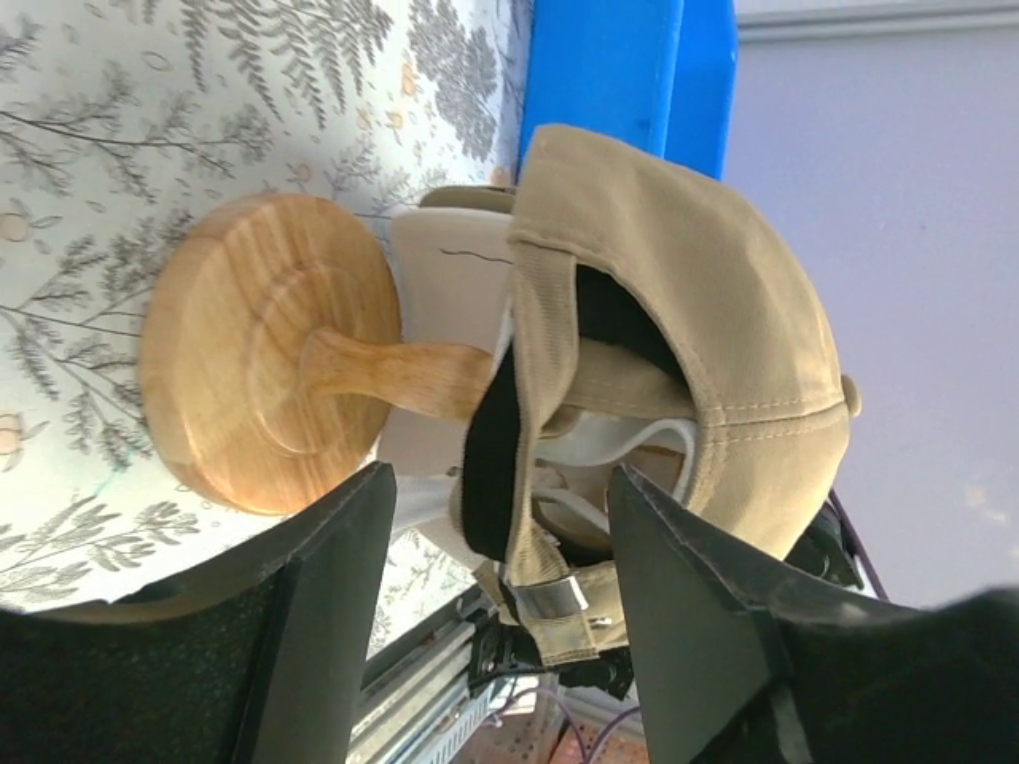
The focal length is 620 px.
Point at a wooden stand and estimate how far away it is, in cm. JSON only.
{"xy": [277, 366], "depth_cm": 27.4}
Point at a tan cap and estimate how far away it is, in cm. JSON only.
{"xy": [602, 207], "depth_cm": 17.6}
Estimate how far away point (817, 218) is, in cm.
83.9
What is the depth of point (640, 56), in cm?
45.0
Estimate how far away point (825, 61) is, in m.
0.826
